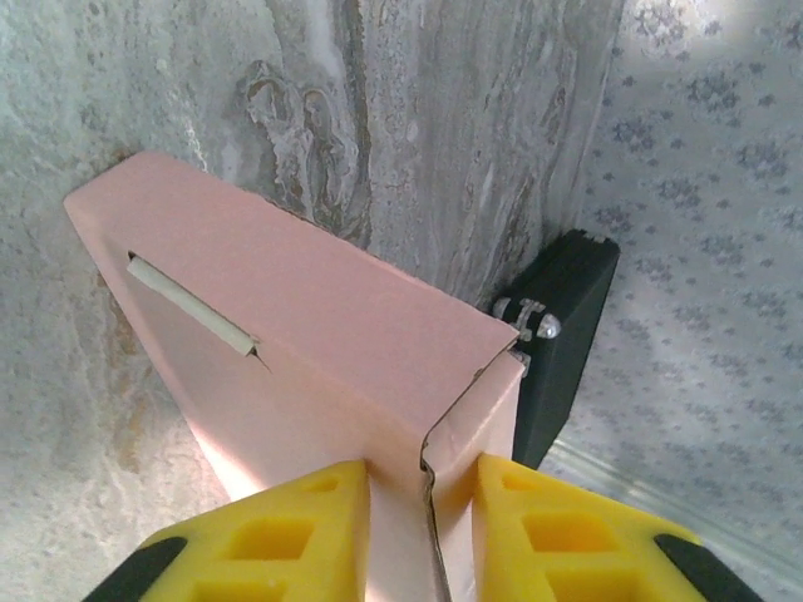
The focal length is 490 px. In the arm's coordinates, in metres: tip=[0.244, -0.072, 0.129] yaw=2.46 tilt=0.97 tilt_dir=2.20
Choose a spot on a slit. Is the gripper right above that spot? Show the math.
Slit: at (190, 301)
Spot straight below the gripper: (313, 422)
Offset right in the image ≈ -0.002 m
Offset up in the image ≈ 0.020 m
Image right, in the arm's axes = (cos(yaw), sin(yaw)) = (cos(2.46), sin(2.46)) = (-0.777, 0.630)
Image up, in the arm's axes = (-sin(yaw), cos(yaw)) = (-0.630, -0.777)
Move = offset right · image right + offset up · image up = -0.002 · (-0.777, 0.630) + 0.020 · (-0.630, -0.777) = (-0.011, -0.017) m
Target = tip + move = (0.244, -0.072) + (-0.011, -0.017) = (0.233, -0.089) m
Length of the move = √((-0.011)² + (-0.017)²) = 0.02025 m
Lined up (within 0.02 m)? 0.02025 ≥ 0.02, so no
